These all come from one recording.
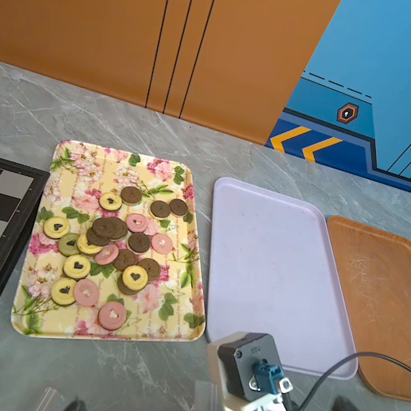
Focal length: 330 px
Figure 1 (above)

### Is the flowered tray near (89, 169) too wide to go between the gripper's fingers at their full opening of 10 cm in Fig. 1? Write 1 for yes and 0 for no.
1

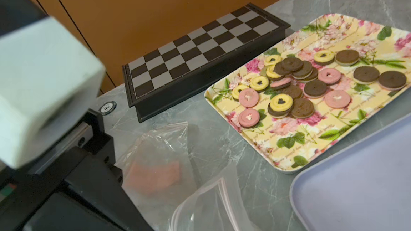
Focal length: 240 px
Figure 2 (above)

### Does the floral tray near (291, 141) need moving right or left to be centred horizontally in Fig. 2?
left

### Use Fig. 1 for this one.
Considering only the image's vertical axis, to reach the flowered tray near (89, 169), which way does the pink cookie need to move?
up

